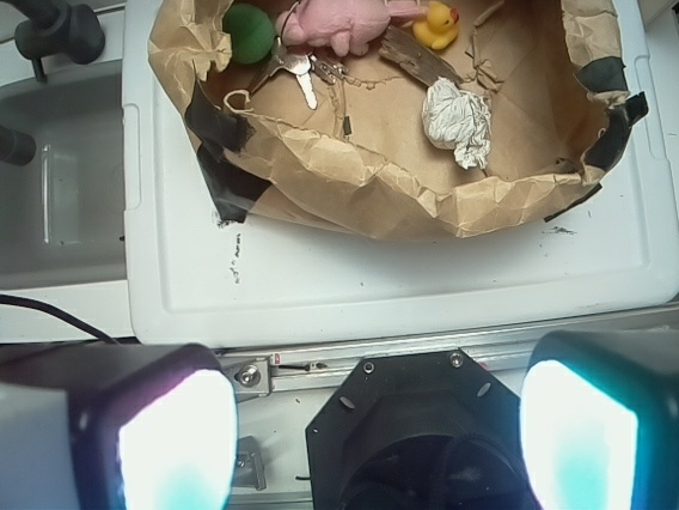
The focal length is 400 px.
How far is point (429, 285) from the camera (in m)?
0.277
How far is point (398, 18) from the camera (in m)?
0.278
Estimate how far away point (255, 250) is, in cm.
28.6
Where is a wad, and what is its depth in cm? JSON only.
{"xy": [457, 120], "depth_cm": 25.9}
